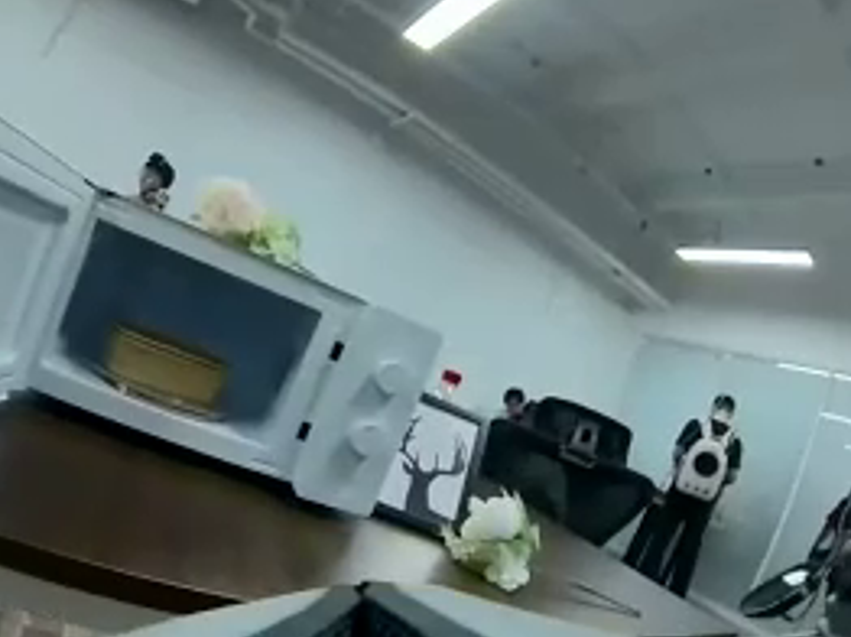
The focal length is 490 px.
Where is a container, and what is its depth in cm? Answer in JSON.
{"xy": [164, 375], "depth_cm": 58.0}
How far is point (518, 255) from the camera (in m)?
4.543
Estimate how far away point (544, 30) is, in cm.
319.1
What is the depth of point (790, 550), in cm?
327.4
